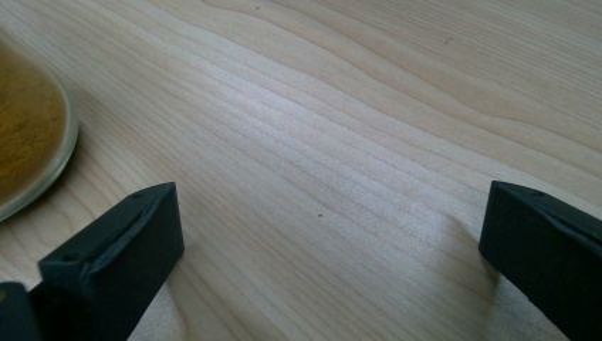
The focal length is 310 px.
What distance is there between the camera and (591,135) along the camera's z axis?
0.450 feet

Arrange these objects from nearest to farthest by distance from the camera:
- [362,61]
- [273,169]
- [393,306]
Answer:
[393,306] → [273,169] → [362,61]

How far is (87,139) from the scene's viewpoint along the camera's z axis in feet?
0.437

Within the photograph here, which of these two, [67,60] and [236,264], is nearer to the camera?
[236,264]

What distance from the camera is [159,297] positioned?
0.343 ft

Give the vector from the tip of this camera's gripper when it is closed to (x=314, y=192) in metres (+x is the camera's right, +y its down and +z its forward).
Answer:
(-0.003, 0.002, 0.011)

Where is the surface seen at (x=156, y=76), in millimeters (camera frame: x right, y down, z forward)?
(-70, -46, 150)

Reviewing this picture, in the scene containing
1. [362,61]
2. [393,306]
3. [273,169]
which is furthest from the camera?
[362,61]

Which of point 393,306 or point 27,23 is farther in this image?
point 27,23

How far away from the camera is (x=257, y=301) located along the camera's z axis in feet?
0.343

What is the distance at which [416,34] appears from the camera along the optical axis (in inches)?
6.52

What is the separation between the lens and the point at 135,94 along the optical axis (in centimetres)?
14.5

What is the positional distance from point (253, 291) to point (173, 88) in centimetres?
10.0

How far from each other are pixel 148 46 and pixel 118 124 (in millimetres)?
49

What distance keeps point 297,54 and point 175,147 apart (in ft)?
0.249

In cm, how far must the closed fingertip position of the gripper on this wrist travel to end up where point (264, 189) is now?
2.6

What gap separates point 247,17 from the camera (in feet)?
0.559

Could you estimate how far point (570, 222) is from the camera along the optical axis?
0.067 m

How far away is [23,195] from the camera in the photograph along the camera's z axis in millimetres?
109

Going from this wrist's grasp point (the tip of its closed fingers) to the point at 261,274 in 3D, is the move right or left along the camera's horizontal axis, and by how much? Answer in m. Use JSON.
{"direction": "left", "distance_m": 0.022}

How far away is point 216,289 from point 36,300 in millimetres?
61

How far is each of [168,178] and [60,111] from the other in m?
0.047

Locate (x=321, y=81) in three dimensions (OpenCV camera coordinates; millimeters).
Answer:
(10, -43, 149)

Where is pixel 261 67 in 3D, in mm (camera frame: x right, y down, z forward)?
(-19, -51, 153)

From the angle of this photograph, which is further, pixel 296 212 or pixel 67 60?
pixel 67 60

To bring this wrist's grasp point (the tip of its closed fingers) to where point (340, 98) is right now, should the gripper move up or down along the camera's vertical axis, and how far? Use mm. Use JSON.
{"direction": "up", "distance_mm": 40}

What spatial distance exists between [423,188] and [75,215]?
13.6 centimetres
